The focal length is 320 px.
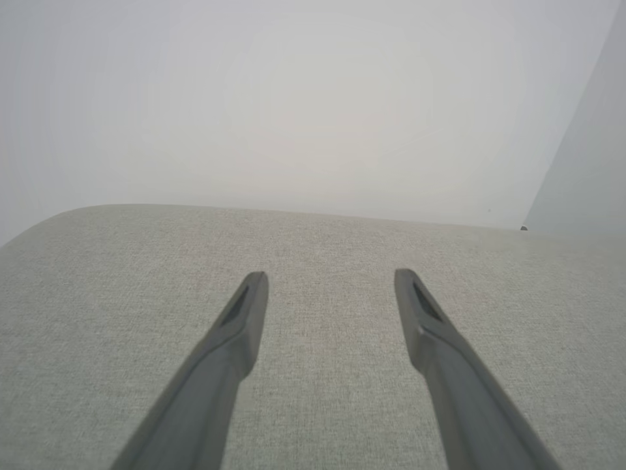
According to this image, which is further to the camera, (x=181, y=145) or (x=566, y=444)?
(x=181, y=145)

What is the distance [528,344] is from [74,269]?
427mm

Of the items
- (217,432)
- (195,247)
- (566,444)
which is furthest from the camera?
(195,247)

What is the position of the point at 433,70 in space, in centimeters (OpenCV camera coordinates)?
(22.0, -29.8, 57.0)

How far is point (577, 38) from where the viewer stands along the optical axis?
543 millimetres

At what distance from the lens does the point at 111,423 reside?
192 millimetres

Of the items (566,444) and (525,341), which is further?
(525,341)

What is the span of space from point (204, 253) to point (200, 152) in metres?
0.349

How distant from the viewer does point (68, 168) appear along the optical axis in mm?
642

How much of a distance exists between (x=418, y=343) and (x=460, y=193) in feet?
2.261

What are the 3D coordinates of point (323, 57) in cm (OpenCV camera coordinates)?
(1.9, -30.5, 55.8)

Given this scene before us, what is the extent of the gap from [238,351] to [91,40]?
2.187 ft

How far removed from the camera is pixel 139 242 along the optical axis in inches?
14.47

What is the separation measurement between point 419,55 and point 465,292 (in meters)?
0.452

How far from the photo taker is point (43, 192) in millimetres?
664

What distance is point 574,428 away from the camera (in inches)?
7.68

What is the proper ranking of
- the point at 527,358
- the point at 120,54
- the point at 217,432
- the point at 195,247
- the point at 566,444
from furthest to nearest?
the point at 120,54 → the point at 195,247 → the point at 527,358 → the point at 566,444 → the point at 217,432

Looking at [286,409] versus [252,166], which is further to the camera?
[252,166]

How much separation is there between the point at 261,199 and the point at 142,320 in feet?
1.457

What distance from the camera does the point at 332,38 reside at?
544 mm

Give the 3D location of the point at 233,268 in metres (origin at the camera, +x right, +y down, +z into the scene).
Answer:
(-0.078, 0.034, 0.324)

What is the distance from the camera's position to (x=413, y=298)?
0.087 m

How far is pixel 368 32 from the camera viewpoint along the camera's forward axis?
53.9 cm
